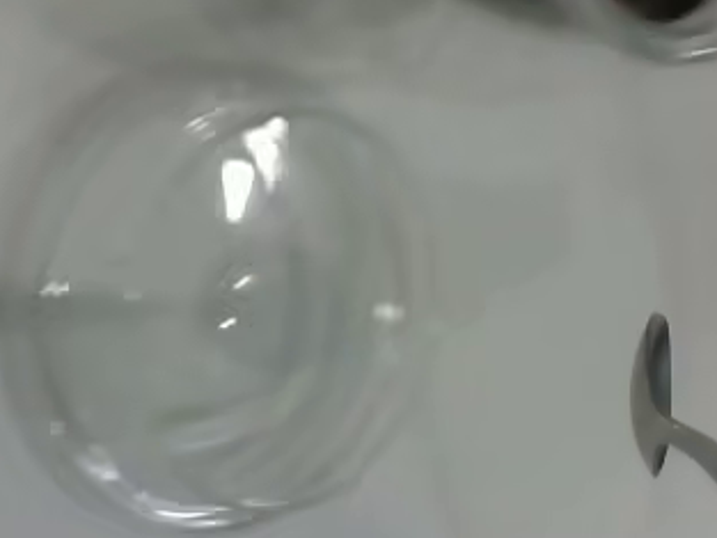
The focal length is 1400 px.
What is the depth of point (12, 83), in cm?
23.7
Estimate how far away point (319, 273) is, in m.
0.289
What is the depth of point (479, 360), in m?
0.326
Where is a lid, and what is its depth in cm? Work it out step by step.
Pixel: (211, 326)
Endpoints: (205, 528), (219, 82)
Size in pixels = √((219 − 205)² + (528 − 82)²) = 446 px
Actual size ≈ 8.8 cm
Distance = focal length × actual size / size in pixels = 1400 × 8.8 / 446 = 27.6 cm
